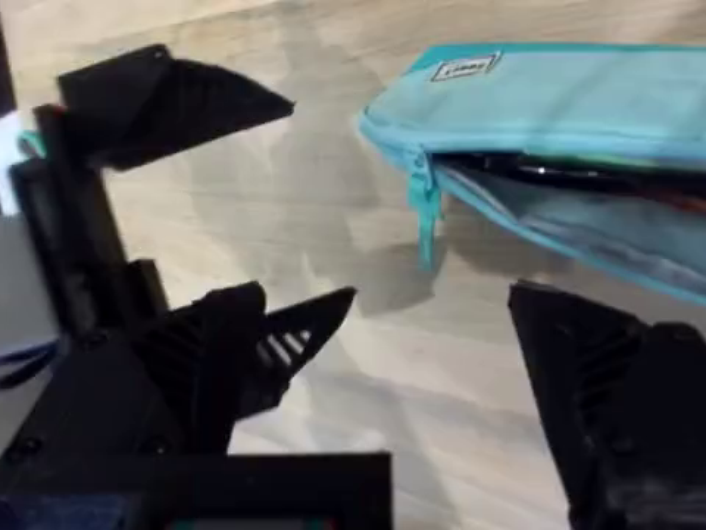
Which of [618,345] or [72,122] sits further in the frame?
[72,122]

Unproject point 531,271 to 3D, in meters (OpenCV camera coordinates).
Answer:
(0.108, 0.004, 0.319)

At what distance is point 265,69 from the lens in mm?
406

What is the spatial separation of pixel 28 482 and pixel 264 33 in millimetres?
362

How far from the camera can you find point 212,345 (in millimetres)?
153

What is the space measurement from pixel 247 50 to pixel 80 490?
1.222ft

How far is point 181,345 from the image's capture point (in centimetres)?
15.1

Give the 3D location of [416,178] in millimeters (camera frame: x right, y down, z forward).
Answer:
(29, -39, 241)

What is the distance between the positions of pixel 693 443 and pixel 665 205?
0.450 ft

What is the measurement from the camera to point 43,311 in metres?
0.234

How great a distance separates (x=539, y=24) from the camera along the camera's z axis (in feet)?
0.935

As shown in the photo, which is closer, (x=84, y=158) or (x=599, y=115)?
(x=599, y=115)

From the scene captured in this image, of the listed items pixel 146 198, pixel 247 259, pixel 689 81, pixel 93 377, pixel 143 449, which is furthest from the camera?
pixel 146 198

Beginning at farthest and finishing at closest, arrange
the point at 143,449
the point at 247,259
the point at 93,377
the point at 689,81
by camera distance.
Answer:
the point at 247,259, the point at 689,81, the point at 93,377, the point at 143,449

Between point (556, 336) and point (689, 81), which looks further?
point (689, 81)

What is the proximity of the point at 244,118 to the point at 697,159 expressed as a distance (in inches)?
7.90

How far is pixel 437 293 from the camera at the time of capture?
1.189ft

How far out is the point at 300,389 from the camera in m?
0.464

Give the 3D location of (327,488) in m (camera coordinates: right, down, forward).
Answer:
(-0.004, 0.040, 0.097)

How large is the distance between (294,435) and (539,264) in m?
0.277

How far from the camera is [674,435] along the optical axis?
105mm

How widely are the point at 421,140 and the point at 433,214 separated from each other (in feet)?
0.126

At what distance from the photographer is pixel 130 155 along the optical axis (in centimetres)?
26.7
